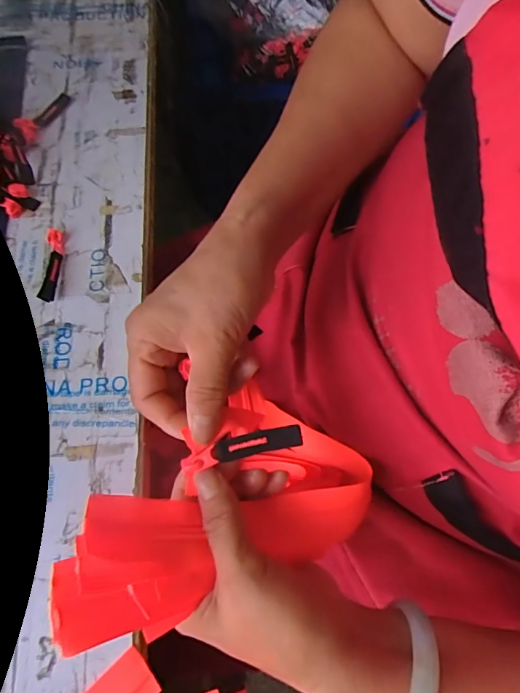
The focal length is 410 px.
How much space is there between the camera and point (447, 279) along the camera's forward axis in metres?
0.218

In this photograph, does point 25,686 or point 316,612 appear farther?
point 25,686

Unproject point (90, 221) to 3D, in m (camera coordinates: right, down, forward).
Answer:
(-0.157, -0.116, 0.383)

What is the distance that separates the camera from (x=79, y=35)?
18.30 inches

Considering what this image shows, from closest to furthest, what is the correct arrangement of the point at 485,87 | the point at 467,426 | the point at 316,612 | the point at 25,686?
the point at 485,87, the point at 316,612, the point at 467,426, the point at 25,686

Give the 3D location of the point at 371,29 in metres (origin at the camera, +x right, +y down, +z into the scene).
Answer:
(0.076, -0.216, 0.282)

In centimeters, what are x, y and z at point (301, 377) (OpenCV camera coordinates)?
(3.5, 2.6, 35.4)

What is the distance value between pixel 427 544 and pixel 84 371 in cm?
29.8

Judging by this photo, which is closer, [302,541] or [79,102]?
[302,541]

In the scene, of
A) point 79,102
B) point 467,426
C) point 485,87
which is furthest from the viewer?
point 79,102

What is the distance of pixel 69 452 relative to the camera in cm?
31.2

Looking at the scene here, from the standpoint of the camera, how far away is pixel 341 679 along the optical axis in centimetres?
19.1

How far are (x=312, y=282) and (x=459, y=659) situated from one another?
265 mm

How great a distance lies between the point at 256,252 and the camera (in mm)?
234

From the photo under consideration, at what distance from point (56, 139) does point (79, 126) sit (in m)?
0.027

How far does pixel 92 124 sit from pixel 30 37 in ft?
0.497

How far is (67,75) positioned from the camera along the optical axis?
443 mm

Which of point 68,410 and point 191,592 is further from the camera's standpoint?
point 68,410

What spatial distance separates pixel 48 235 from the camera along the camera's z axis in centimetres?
36.7

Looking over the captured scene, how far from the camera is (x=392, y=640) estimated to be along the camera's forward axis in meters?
0.214

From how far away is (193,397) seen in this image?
227mm

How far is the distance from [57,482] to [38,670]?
0.378 feet

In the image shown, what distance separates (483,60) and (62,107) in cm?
41.2
